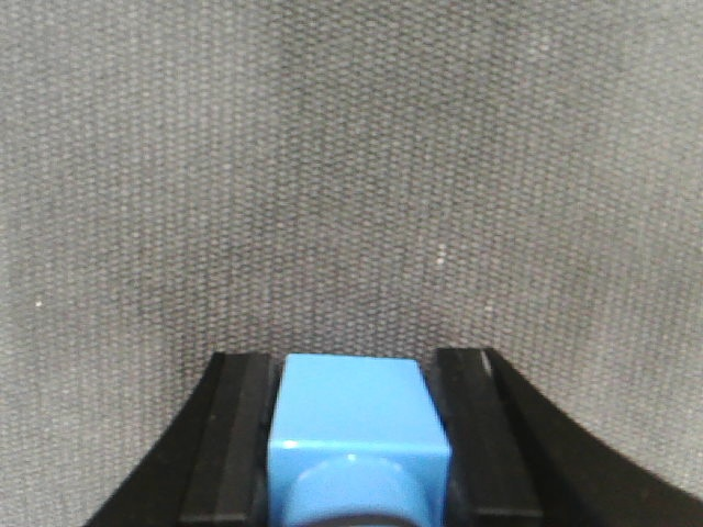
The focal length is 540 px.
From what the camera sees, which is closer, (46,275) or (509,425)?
(509,425)

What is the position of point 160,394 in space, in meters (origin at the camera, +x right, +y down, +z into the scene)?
(-0.044, 0.034, 0.126)

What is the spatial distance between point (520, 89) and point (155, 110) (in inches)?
2.98

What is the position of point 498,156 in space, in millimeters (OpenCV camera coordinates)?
(31, -19, 116)

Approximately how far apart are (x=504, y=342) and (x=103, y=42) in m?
0.106

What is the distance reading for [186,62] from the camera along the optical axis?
11.2 cm

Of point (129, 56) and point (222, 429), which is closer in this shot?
point (222, 429)

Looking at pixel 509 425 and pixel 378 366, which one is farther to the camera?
pixel 378 366

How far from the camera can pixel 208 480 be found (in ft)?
0.246

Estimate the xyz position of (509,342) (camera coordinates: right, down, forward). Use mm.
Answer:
(36, 22, 123)

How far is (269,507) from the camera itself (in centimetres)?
8.2

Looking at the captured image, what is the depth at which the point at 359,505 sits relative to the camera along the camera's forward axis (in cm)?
7.3

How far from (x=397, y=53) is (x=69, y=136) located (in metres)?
0.071

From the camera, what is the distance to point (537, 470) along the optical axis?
0.258 ft

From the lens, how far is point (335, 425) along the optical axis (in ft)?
0.288

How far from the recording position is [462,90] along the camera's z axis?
11.3 centimetres

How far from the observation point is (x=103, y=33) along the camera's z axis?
0.111 m

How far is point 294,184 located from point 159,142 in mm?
30

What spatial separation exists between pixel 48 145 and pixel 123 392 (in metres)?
0.057

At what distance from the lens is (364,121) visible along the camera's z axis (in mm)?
114

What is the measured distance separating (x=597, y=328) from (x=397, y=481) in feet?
0.218
